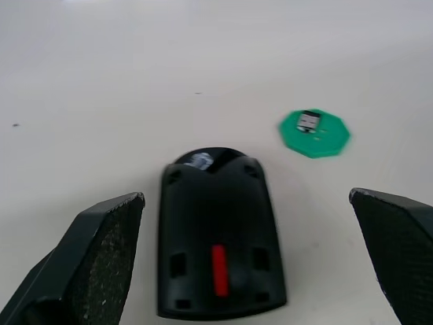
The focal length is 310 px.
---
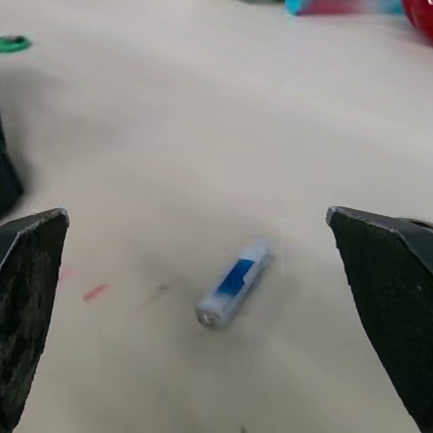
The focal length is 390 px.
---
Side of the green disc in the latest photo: left.
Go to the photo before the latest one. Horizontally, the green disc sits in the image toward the right.
